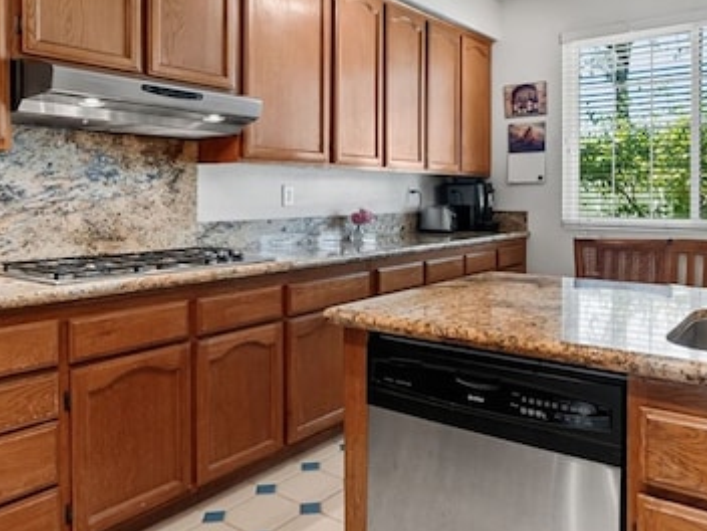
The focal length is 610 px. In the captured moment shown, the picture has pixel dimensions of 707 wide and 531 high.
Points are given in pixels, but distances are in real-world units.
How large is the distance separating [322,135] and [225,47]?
69cm

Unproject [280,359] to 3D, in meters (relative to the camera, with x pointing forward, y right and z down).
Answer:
(2.66, -0.30, 0.38)

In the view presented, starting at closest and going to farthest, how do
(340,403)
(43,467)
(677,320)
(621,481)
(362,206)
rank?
1. (621,481)
2. (677,320)
3. (43,467)
4. (340,403)
5. (362,206)

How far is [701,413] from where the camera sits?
3.44 ft

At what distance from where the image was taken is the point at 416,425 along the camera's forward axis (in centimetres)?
144

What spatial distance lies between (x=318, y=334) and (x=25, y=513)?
4.08 ft

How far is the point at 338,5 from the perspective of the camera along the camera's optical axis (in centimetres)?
309

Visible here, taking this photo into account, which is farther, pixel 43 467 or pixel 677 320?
pixel 43 467

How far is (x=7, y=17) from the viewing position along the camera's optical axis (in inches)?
78.3

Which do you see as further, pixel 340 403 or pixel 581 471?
pixel 340 403

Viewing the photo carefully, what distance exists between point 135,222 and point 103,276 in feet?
2.25

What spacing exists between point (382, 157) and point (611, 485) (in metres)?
2.56

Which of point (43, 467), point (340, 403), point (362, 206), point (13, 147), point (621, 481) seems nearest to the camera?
point (621, 481)

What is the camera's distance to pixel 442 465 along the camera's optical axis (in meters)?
1.41

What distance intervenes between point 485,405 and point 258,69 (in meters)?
2.00

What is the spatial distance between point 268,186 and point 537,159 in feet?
6.65

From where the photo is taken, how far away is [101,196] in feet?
8.59

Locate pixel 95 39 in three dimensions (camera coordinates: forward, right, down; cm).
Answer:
(221, -91, -81)

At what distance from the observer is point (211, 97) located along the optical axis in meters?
2.36

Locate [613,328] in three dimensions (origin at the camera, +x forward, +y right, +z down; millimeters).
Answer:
(1282, 559, 134)

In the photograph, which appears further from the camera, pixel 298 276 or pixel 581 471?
pixel 298 276

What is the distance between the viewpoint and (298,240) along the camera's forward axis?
3468mm

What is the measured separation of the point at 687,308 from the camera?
1515 mm
